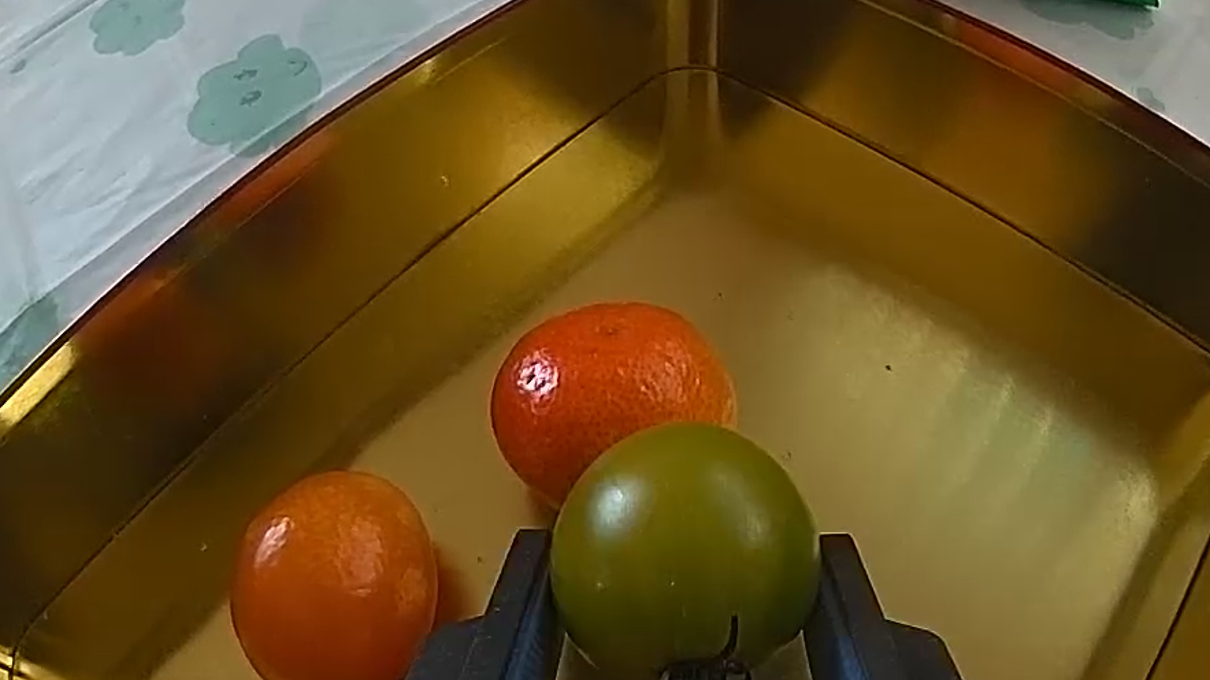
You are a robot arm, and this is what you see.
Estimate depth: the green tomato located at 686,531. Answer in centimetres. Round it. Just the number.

10

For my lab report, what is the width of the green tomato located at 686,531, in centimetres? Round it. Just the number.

3

